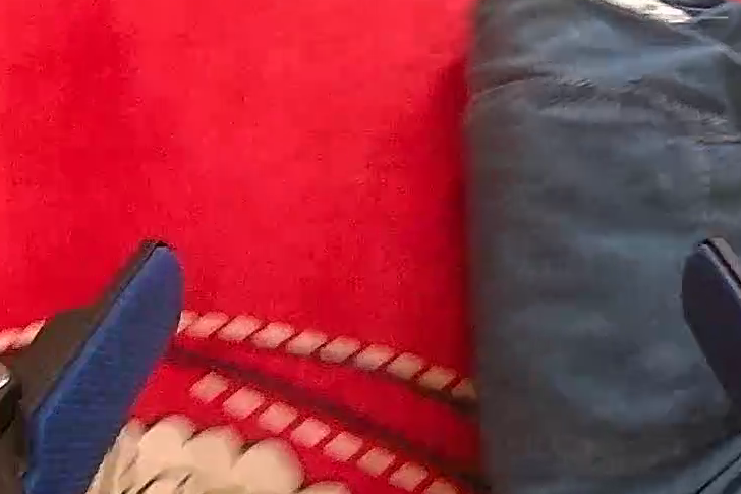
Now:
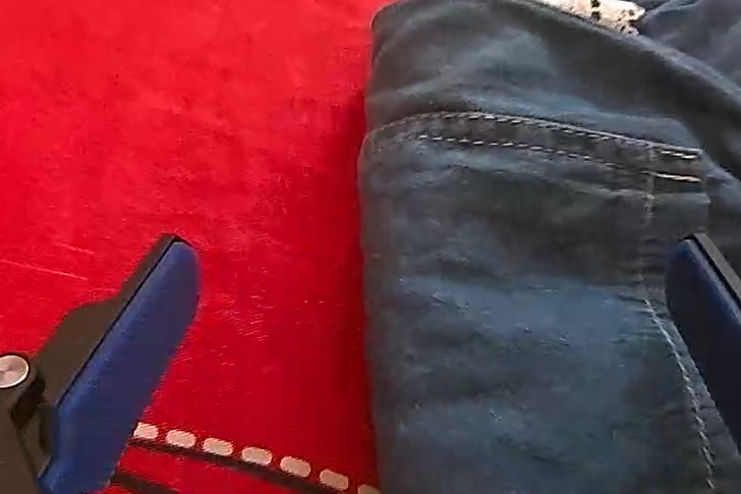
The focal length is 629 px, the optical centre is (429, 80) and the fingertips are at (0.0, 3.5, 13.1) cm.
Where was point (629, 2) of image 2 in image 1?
[678, 9]
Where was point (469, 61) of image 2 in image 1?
[559, 41]
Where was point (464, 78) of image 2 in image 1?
[555, 54]
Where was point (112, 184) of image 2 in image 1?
[242, 123]
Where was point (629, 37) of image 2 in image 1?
[680, 31]
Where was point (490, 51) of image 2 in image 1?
[574, 34]
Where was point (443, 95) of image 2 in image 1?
[539, 65]
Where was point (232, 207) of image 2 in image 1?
[351, 148]
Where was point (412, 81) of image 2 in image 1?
[514, 54]
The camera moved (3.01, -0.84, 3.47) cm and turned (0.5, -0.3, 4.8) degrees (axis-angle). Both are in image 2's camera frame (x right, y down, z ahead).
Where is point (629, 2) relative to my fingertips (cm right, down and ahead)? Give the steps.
Same point in image 1: (678, 9)
Lens distortion: too large to triangulate
Depth ~ 19.6 cm
Right of the camera ~ 6.5 cm
Down from the camera ~ -2.5 cm
Offset = (right, down, depth) - fingertips = (6.5, -2.5, 19.6) - (0.0, 3.5, 13.1) = (6.5, -6.0, 6.5) cm
Between the fingers? no
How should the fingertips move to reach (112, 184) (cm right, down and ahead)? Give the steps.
Same point in image 1: (242, 123)
Lens distortion: too large to triangulate
Depth ~ 15.0 cm
Right of the camera ~ -8.4 cm
Down from the camera ~ 2.8 cm
Offset = (right, down, depth) - fingertips = (-8.4, 2.8, 15.0) - (0.0, 3.5, 13.1) = (-8.4, -0.7, 1.9) cm
Between the fingers? no
